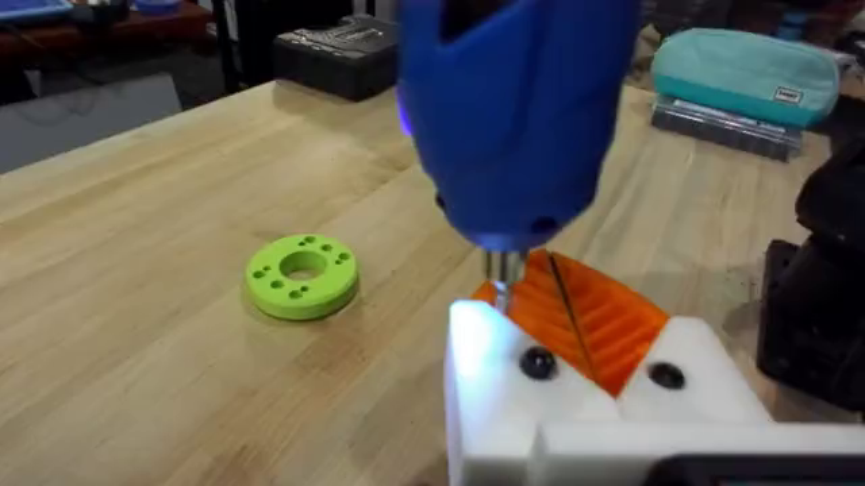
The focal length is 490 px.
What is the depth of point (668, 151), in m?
0.676
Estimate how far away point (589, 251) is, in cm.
48.2
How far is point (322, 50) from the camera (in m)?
0.715
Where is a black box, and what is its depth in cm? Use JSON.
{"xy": [338, 60], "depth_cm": 70.0}
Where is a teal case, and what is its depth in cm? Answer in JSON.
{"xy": [761, 76], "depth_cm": 68.9}
